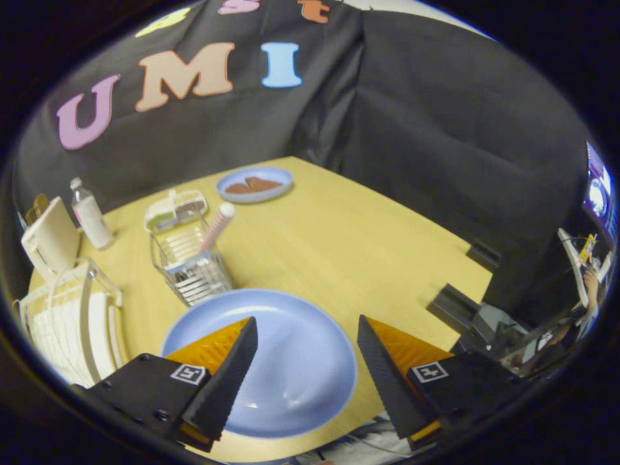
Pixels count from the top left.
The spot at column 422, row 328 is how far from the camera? 217 mm.
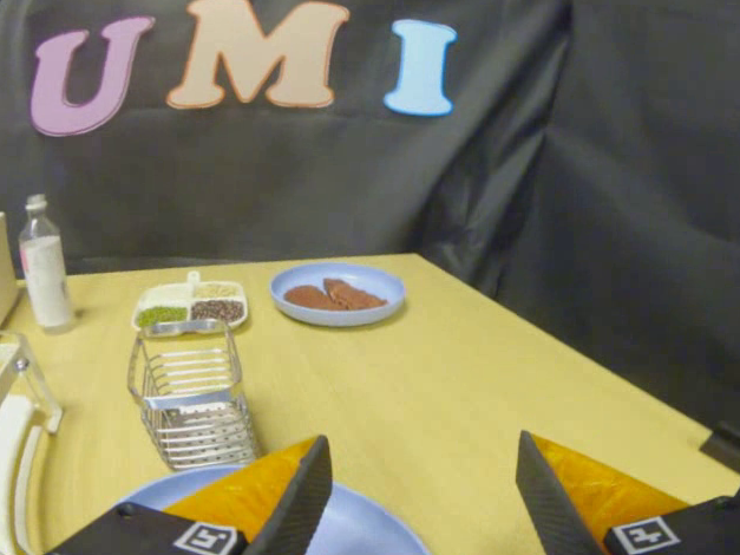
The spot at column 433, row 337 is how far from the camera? 490 mm.
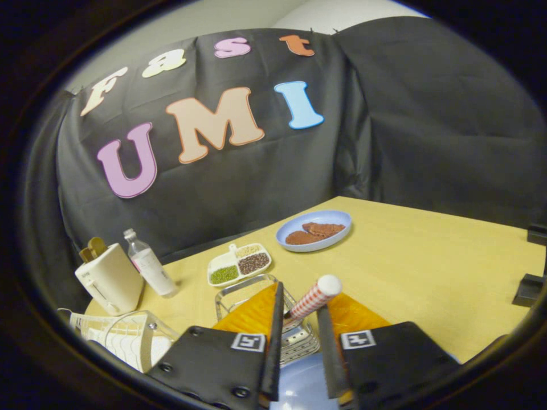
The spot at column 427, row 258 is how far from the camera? 217 mm.
